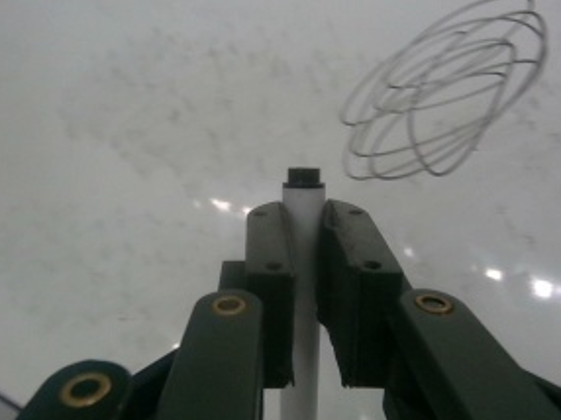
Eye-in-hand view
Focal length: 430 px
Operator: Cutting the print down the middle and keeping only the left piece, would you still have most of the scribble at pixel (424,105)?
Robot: no
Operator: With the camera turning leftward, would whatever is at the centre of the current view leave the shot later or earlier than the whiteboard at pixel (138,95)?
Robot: earlier
